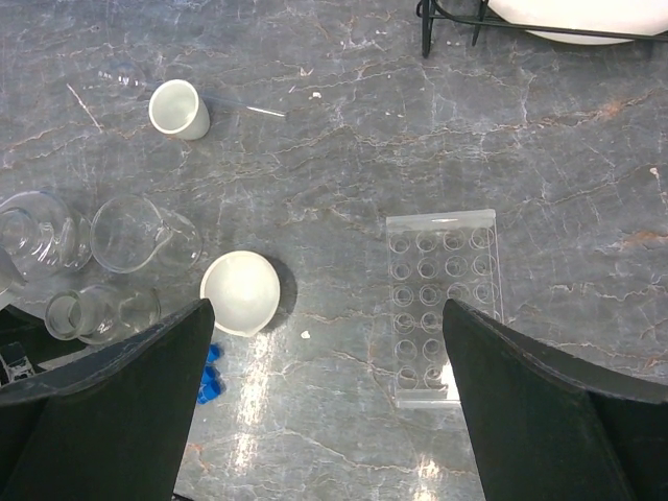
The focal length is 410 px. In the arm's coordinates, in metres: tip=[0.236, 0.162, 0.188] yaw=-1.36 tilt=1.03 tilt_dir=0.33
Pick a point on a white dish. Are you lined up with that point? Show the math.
White dish: pixel (240, 284)
Going straight down, the gripper lands at: (373, 311)
Error right in the image ≈ -0.105 m
Error up in the image ≈ 0.022 m
Image right, in the arm's axes = (cos(yaw), sin(yaw)) = (cos(-1.36), sin(-1.36)) = (0.209, -0.978)
Image up, in the arm's axes = (-sin(yaw), cos(yaw)) = (0.978, 0.209)
Move = error right × image right + error up × image up = -0.105 × (0.209, -0.978) + 0.022 × (0.978, 0.209) = (0.000, 0.107) m
Goal = tip + move = (0.236, 0.162) + (0.000, 0.107) = (0.236, 0.269) m
Distance to move = √(0.000² + 0.107²) = 0.107 m
Lined up (within 0.02 m)? 0.107 ≥ 0.02, so no
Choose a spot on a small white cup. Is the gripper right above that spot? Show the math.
Small white cup: pixel (177, 110)
Going straight down, the gripper lands at: (373, 311)
Error right in the image ≈ -0.159 m
Error up in the image ≈ 0.171 m
Image right, in the arm's axes = (cos(yaw), sin(yaw)) = (cos(-1.36), sin(-1.36)) = (0.209, -0.978)
Image up, in the arm's axes = (-sin(yaw), cos(yaw)) = (0.978, 0.209)
Move = error right × image right + error up × image up = -0.159 × (0.209, -0.978) + 0.171 × (0.978, 0.209) = (0.134, 0.191) m
Goal = tip + move = (0.236, 0.162) + (0.134, 0.191) = (0.370, 0.353) m
Distance to move = √(0.134² + 0.191²) = 0.233 m
Lined up (within 0.02 m)? 0.233 ≥ 0.02, so no
